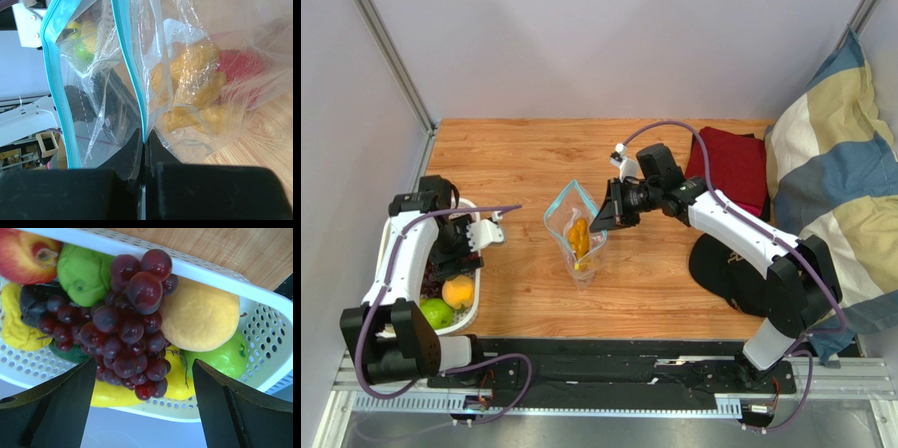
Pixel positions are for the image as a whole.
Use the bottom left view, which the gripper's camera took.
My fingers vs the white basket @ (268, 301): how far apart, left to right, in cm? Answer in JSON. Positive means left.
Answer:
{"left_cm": -9.0}
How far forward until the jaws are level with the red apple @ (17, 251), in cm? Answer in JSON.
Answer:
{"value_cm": 7.8}
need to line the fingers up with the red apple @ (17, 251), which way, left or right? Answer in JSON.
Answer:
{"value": "left"}
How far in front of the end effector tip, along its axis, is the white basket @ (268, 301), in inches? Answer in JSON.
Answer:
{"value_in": 1.3}
